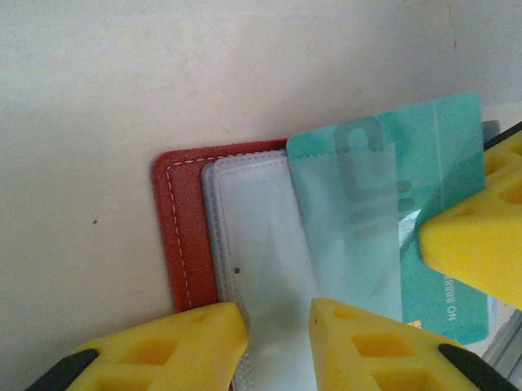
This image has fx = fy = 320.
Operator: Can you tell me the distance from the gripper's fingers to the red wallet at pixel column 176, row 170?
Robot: Around 0.049 meters.
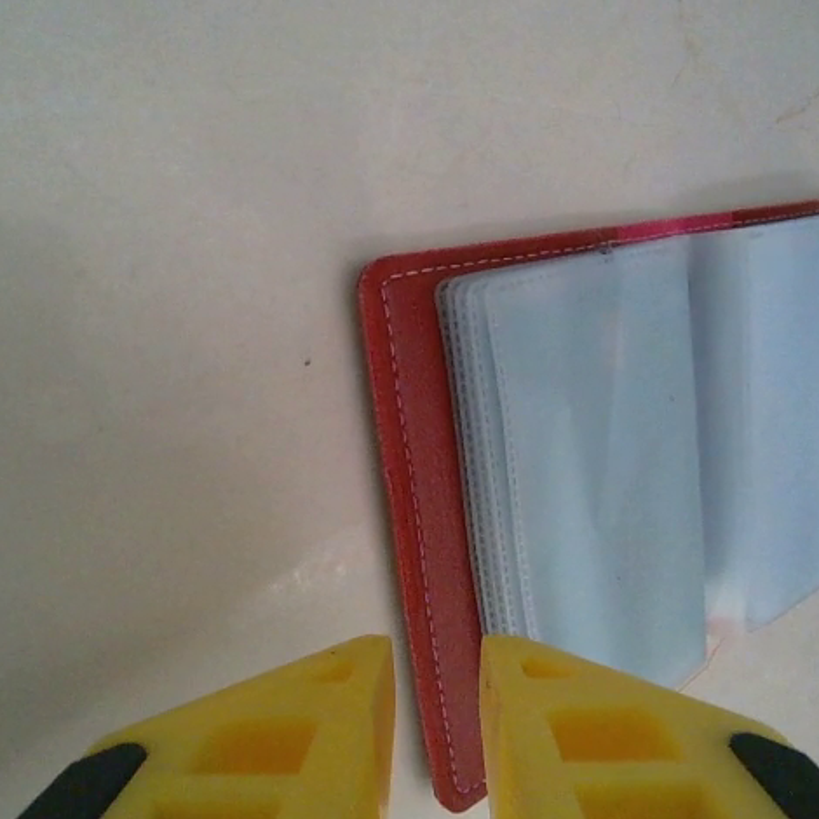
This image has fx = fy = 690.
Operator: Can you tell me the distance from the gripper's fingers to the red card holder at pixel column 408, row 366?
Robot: Around 0.046 meters.
